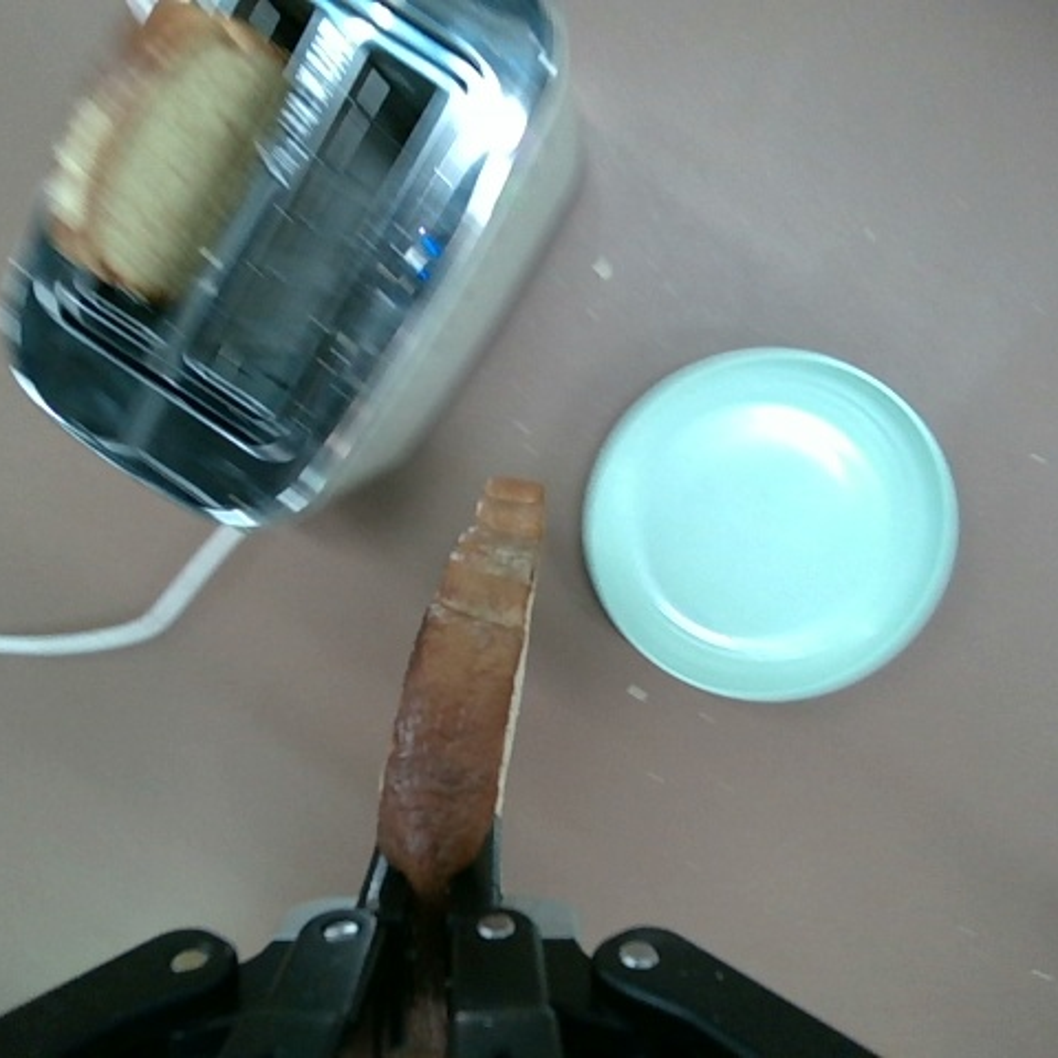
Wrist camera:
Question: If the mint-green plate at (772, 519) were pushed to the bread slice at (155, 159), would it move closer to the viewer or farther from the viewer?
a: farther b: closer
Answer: b

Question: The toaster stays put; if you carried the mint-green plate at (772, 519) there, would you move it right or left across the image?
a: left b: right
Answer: a

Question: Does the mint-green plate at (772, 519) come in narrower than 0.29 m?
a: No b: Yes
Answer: b

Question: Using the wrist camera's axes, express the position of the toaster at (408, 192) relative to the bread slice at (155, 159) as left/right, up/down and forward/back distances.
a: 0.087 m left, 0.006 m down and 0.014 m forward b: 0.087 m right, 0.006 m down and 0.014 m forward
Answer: b

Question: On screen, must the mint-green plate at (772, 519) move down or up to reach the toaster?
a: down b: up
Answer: b

